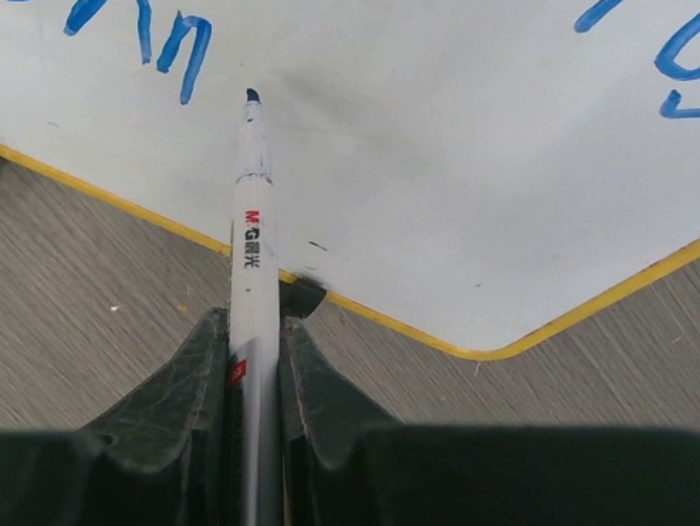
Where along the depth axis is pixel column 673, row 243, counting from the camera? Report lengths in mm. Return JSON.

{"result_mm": 203}

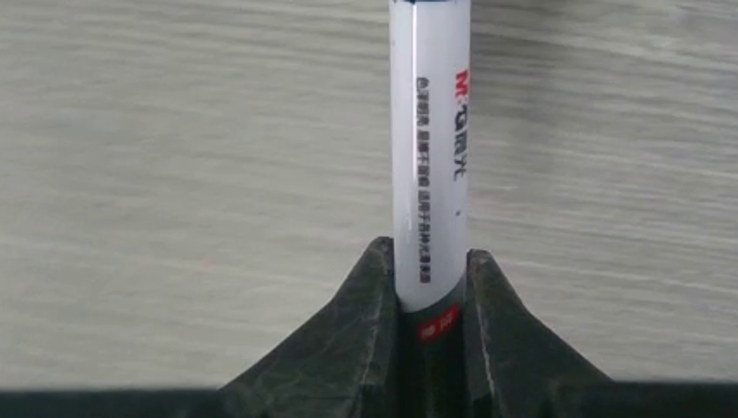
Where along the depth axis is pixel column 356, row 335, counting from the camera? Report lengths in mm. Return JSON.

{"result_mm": 98}

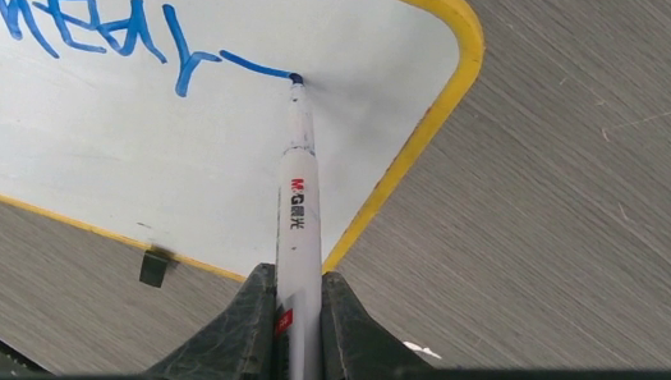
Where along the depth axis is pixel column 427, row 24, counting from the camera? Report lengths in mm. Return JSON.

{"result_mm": 146}

